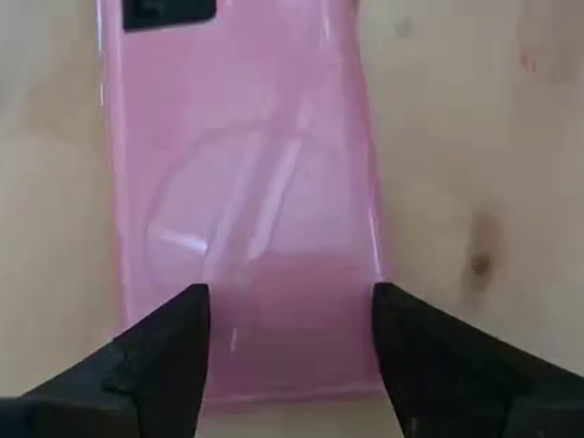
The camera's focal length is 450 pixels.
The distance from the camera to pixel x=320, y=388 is 0.105m.
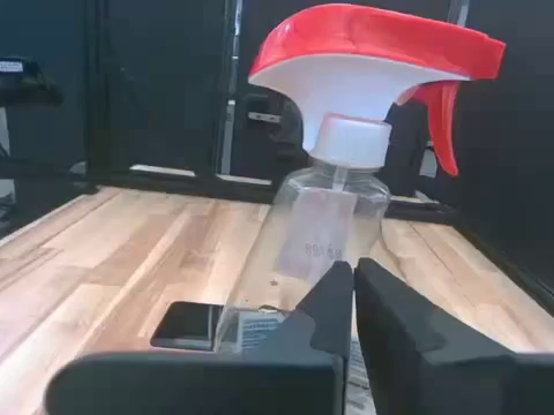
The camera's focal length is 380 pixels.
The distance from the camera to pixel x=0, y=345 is 0.331m.
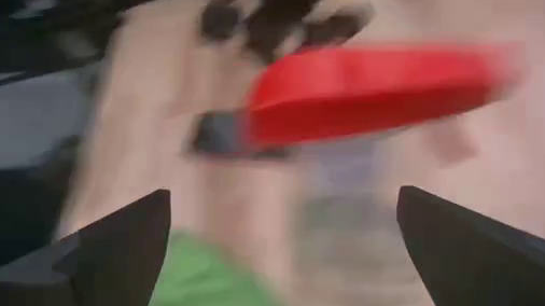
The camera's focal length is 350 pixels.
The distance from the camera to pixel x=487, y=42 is 0.444m.
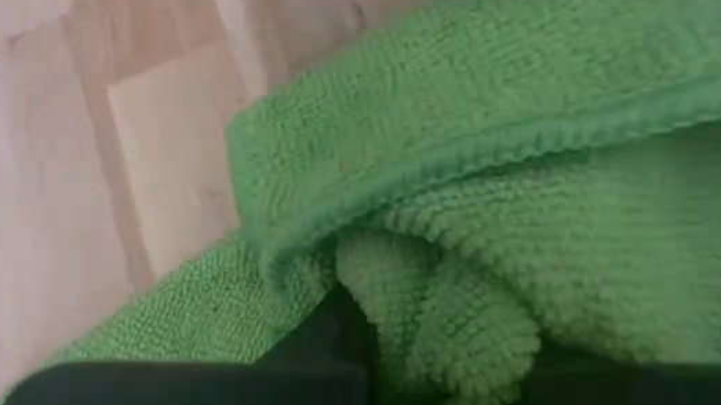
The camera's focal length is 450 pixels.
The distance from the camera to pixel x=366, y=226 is 0.085m.
